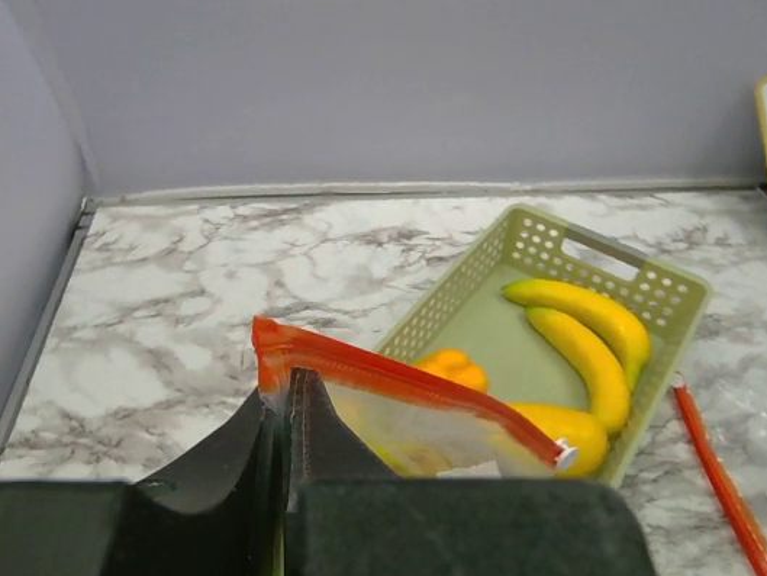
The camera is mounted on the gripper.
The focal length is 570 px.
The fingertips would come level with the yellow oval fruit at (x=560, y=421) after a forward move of 14.1 centimeters.
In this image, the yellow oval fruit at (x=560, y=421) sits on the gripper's right.
